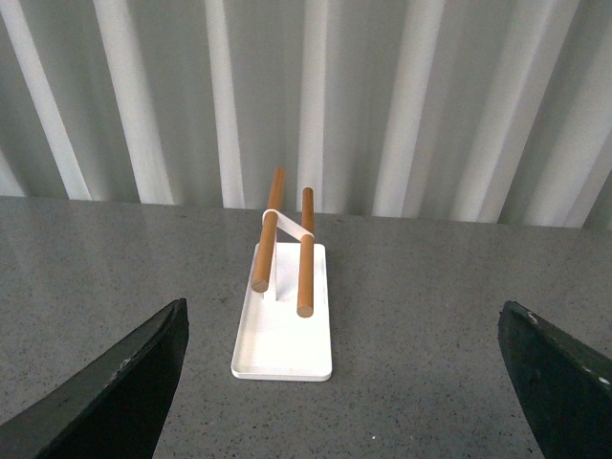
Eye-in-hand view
Question: Verify: pixel x=537, y=68 has smaller depth from the camera than pixel x=460, y=227. True or false?
Answer: true

Question: I want to know how far pixel x=53, y=44 is from the camera.
Answer: 0.579 m

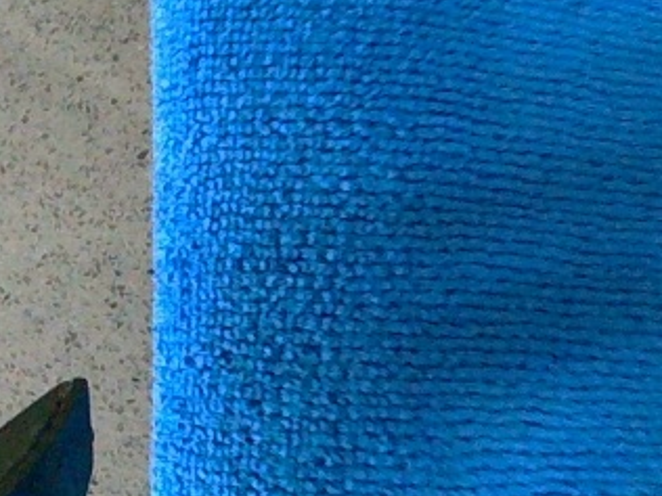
Question: I want to know how far pixel x=440, y=344 is from the camera.
Answer: 0.116 m

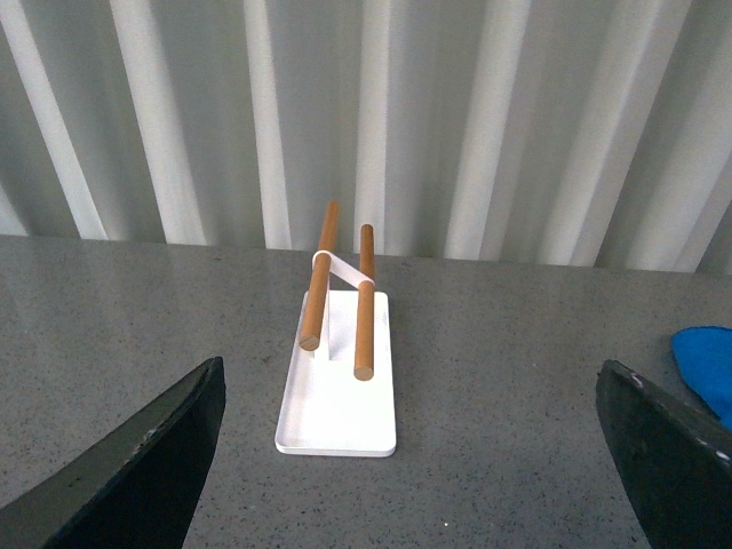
Question: I want to know how far pixel x=629, y=392 is from the camera.
Answer: 0.088 m

